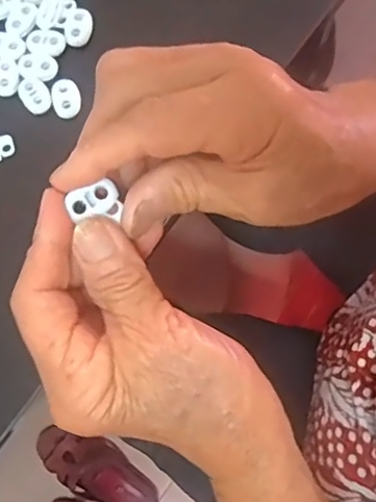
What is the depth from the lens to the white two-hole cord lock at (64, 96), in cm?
32.1
